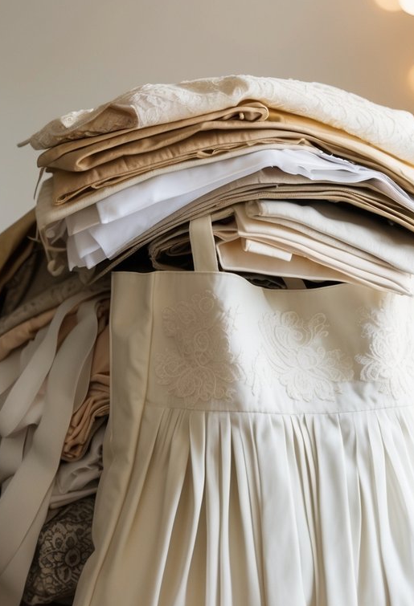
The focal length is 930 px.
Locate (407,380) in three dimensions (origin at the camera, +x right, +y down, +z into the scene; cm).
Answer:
(29, 11, 134)

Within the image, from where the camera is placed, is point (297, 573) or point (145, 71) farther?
point (145, 71)

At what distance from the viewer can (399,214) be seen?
1.32 m

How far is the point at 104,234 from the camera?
1.25 m

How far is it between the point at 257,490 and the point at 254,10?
5.77 ft

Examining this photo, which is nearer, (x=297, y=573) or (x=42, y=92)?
(x=297, y=573)

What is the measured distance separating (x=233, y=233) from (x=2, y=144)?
155cm

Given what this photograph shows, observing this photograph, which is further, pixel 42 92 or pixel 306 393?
pixel 42 92

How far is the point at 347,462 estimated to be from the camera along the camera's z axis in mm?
1276

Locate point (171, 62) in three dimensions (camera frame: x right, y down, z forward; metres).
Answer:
(-0.10, -0.68, 2.63)

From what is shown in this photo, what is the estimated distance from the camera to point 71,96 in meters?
2.62

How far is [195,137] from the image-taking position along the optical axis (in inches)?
48.8

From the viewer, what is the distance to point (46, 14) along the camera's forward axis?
2598 millimetres

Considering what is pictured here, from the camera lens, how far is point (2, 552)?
1.40 meters

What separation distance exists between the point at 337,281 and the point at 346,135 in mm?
222

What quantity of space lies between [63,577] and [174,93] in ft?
2.37

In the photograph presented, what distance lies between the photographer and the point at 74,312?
1527 mm

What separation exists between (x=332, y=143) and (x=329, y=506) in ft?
1.63

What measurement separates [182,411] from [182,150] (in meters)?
0.35

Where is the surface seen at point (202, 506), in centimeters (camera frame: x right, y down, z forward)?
(0, 27, 124)

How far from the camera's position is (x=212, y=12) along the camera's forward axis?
2616 mm
